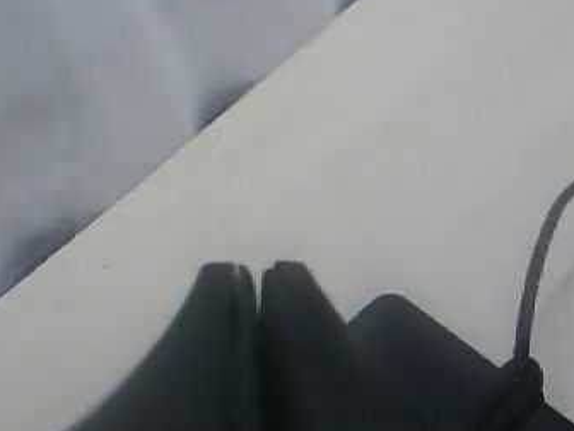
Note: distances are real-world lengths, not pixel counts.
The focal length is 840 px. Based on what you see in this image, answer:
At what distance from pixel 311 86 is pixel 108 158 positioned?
0.586 ft

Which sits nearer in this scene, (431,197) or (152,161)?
(431,197)

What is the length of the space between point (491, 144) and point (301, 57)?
7.93 inches

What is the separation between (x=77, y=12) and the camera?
0.563 meters

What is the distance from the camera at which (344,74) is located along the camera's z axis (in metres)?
0.693

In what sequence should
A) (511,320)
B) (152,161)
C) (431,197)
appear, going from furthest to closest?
1. (152,161)
2. (431,197)
3. (511,320)

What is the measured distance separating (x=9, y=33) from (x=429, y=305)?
12.48 inches

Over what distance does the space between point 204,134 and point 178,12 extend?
10.5 centimetres

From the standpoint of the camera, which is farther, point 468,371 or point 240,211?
point 240,211

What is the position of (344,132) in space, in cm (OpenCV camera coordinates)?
(4.4, -6.4, 64.4)

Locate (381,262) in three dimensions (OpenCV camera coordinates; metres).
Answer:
(0.061, 0.030, 0.549)

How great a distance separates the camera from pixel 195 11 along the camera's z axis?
637mm

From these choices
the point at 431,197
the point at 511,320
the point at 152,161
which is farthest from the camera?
the point at 152,161

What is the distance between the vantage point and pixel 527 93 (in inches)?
24.64

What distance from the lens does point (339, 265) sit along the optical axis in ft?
1.822

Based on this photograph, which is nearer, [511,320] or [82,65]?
[511,320]

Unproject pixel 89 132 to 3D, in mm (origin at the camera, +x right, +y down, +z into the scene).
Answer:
(-145, -61, 612)

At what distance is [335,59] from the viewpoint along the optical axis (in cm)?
71.0

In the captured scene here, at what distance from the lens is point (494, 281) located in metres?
0.520

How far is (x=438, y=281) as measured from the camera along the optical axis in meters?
0.530

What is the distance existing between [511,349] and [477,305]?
1.38 inches

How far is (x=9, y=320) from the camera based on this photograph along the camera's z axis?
1.957 feet

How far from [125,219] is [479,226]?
0.853 feet
